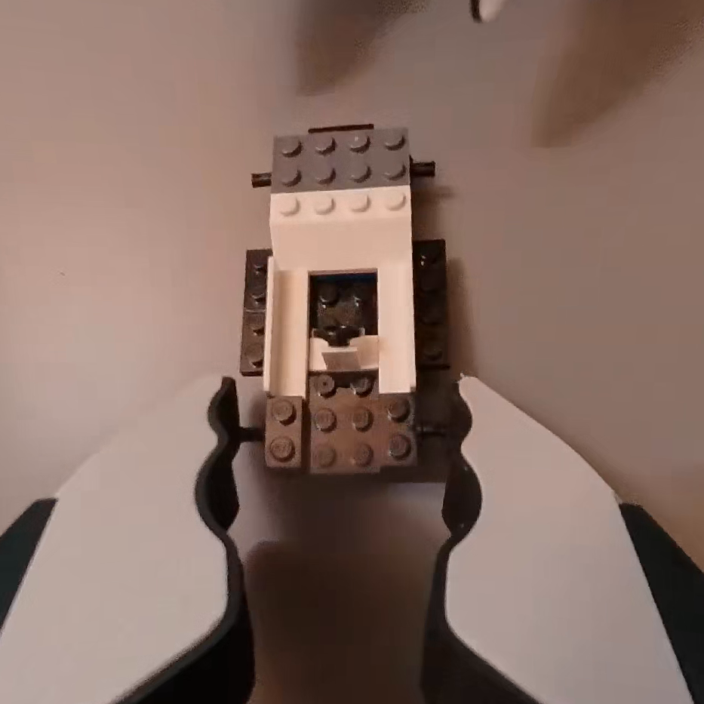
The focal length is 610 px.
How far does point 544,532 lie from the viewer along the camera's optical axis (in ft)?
0.276

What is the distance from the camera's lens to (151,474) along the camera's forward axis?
0.307 ft

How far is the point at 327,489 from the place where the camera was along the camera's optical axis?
0.495 feet

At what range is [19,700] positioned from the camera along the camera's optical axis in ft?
0.191

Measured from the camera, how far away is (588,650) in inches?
2.61

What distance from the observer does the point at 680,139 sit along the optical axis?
0.163m

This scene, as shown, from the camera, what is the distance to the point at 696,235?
159 mm

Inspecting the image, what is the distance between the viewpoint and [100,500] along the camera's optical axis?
0.087 m

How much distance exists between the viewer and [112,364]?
6.21 inches

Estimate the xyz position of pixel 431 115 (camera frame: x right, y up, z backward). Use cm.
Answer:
(2.0, 5.8, -16.6)

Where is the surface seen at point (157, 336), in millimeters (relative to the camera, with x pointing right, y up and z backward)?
(-51, 2, -159)

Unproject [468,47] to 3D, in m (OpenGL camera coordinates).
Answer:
(0.029, 0.076, -0.169)
